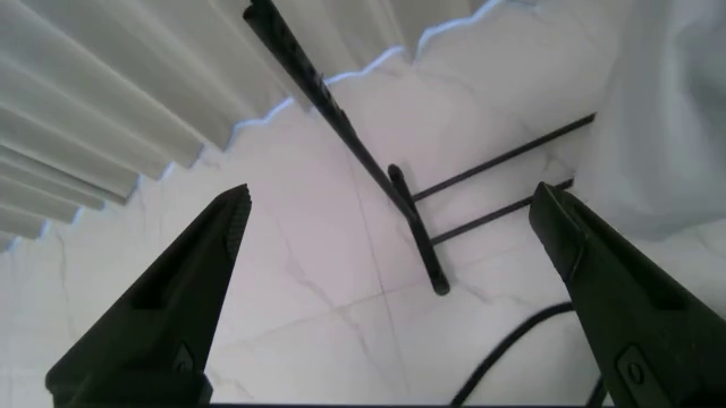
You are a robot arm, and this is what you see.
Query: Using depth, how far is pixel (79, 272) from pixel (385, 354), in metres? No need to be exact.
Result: 1.33
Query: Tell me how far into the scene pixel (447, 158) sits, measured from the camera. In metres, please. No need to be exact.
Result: 1.09
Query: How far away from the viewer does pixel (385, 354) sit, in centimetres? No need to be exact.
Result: 94
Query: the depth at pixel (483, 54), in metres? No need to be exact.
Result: 1.18
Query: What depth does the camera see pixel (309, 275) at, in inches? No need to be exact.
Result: 44
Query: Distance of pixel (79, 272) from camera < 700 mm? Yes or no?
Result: No.
